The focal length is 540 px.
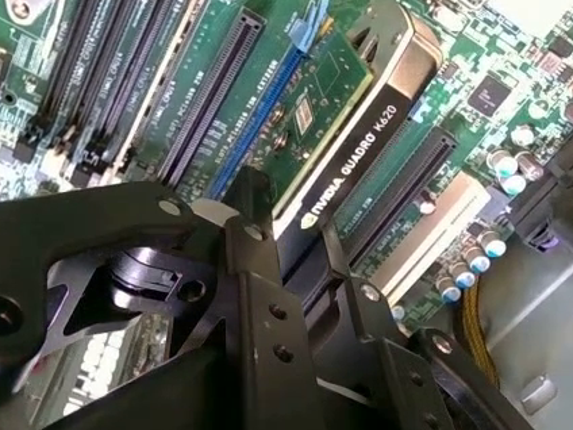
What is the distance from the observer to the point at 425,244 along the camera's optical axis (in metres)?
0.210

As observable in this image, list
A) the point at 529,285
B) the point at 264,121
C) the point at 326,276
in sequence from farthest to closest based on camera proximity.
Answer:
the point at 529,285 > the point at 264,121 > the point at 326,276

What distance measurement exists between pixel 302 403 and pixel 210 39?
13.9 centimetres

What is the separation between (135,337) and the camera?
0.715 ft

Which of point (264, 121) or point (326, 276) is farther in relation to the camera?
point (264, 121)

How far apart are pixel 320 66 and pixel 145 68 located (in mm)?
63

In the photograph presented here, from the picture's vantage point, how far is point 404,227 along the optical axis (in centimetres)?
22.1

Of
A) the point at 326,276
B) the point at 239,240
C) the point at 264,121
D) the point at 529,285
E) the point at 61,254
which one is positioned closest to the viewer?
the point at 61,254

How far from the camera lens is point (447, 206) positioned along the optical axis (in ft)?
0.672

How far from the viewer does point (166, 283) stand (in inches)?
4.16

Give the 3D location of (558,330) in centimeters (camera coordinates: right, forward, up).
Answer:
(9.8, 19.5, -4.2)

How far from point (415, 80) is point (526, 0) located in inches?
3.04

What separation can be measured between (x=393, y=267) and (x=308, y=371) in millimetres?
144

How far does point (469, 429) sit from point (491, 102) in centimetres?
12.9

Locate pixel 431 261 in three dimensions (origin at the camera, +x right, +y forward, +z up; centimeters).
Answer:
(5.7, 21.3, -1.8)

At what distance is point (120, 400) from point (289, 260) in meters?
0.083

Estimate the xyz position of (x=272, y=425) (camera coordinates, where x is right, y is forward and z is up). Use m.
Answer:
(-0.002, 0.067, -0.027)

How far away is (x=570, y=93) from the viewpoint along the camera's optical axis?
0.647ft

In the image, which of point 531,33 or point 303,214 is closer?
point 303,214

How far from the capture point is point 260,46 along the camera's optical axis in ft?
0.601

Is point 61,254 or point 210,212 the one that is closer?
point 61,254

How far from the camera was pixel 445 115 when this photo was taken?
19.9cm

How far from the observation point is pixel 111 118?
0.191 m
